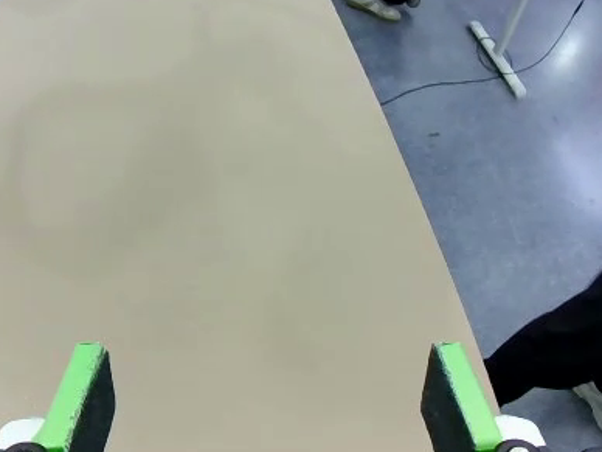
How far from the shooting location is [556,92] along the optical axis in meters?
2.346

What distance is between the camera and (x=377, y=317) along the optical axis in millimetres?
624

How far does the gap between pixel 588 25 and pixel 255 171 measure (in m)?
2.863

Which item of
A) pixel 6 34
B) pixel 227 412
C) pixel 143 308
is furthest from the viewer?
pixel 6 34

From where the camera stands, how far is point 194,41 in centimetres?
84.1

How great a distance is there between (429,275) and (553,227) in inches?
57.14

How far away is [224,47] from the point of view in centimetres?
84.1

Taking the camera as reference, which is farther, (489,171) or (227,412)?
(489,171)

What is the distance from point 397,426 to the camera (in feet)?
1.827

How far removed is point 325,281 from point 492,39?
226.9 cm

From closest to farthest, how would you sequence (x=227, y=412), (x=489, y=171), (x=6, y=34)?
1. (x=227, y=412)
2. (x=6, y=34)
3. (x=489, y=171)

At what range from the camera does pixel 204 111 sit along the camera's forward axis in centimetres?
75.9

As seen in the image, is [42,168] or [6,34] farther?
[6,34]

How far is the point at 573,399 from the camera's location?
1546mm

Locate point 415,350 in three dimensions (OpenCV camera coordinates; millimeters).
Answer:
(128, 137, 607)

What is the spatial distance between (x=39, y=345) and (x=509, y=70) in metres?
2.287

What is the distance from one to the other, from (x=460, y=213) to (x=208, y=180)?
4.437 feet

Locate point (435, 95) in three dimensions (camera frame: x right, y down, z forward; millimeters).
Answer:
(550, -523, 2203)

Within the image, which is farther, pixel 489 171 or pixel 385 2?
pixel 385 2

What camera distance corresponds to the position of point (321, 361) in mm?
585

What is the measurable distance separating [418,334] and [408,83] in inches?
70.06

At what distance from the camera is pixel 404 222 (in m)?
0.702

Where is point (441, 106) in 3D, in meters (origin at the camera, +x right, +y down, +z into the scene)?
(0.565, -0.471, 2.169)
